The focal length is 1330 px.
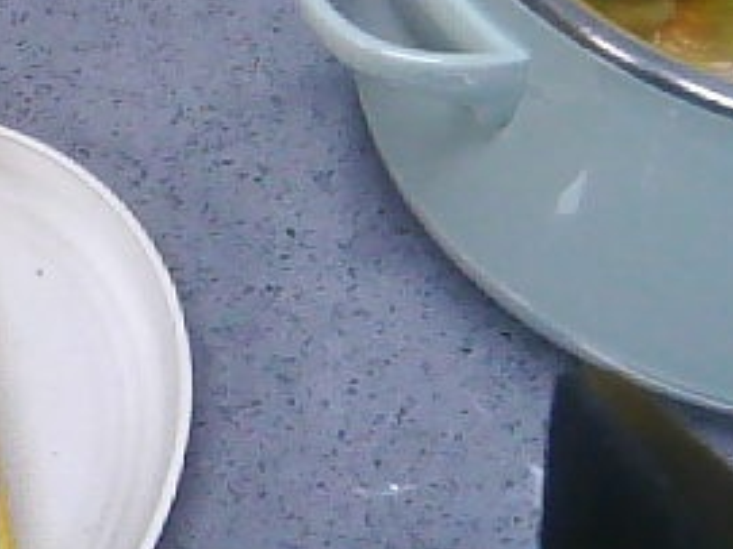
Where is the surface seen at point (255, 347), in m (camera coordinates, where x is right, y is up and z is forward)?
(-0.033, -0.022, 0.400)

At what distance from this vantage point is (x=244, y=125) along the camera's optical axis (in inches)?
17.35

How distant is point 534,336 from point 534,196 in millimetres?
83

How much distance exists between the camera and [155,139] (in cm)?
43.6

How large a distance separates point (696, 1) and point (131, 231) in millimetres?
188

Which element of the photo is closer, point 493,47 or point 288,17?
point 493,47

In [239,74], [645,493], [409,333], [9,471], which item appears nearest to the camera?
[645,493]

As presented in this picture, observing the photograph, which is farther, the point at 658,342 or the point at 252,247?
the point at 252,247

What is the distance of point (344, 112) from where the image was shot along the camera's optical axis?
1.459 feet

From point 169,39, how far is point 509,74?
0.189 m

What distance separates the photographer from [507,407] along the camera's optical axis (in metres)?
0.394

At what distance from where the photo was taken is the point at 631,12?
0.418 meters

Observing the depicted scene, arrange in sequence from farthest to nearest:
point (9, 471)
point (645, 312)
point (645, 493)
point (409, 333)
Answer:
point (409, 333) > point (9, 471) > point (645, 312) > point (645, 493)

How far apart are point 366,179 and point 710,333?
0.447ft

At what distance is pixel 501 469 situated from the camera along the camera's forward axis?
0.385 m

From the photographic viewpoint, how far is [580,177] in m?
0.314

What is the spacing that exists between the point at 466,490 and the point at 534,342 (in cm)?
5.1

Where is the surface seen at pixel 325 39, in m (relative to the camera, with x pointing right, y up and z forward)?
(-0.009, 0.054, 0.302)

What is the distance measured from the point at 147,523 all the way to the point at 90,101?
0.527 ft

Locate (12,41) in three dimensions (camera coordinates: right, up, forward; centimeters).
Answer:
(-12.3, 8.1, 45.4)

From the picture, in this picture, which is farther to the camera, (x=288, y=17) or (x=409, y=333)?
(x=288, y=17)

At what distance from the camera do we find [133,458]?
0.362m

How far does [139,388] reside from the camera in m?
0.370
